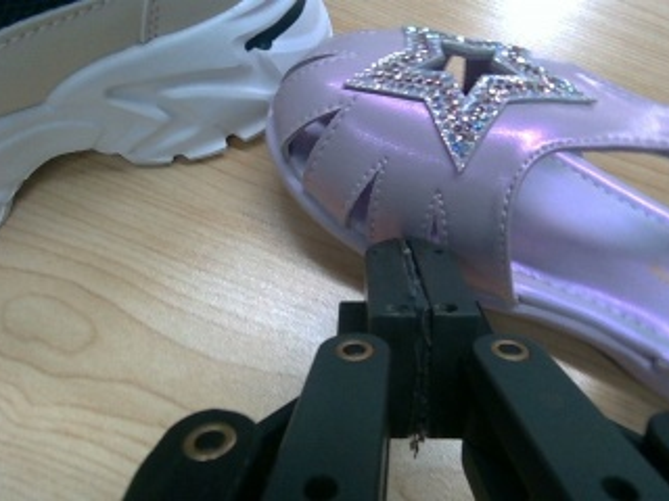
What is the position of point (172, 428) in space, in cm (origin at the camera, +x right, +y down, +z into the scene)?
(-2.0, 2.2, 5.8)

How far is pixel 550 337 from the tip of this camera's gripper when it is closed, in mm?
45

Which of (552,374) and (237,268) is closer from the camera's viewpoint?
(552,374)

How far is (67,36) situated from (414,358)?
9.8 centimetres

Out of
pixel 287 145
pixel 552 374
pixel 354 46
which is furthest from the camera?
pixel 287 145

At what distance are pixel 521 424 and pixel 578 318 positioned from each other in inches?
2.86

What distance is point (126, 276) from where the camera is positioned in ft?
0.411

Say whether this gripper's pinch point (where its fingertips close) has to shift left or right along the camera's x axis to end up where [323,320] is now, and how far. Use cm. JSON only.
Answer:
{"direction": "left", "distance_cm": 1.9}

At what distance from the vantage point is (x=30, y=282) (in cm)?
12.3

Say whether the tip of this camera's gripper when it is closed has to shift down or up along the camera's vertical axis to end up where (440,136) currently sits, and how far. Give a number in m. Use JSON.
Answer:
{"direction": "up", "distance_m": 0.033}

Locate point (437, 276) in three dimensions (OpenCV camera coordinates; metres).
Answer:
(0.019, 0.005, 0.084)

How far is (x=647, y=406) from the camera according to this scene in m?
0.117

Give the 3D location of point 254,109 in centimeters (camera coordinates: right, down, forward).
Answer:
(-2.4, -4.2, 13.8)

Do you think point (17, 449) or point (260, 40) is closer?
point (17, 449)

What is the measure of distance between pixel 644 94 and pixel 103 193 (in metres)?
0.197

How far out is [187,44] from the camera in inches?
4.56

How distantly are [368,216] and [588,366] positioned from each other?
7.8cm

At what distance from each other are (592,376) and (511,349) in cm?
7.1

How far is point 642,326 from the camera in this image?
0.110 meters

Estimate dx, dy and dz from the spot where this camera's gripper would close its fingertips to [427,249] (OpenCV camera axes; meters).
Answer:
(0.003, -0.007, -0.019)

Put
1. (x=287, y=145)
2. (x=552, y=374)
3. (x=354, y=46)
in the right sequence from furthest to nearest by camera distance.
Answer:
(x=287, y=145) → (x=354, y=46) → (x=552, y=374)

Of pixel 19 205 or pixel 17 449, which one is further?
pixel 19 205

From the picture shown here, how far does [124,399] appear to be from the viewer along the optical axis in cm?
11.1

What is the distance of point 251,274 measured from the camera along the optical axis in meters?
0.127

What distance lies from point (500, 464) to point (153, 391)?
3.28 inches

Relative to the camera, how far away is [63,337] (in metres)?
0.118

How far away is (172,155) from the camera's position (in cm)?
13.8
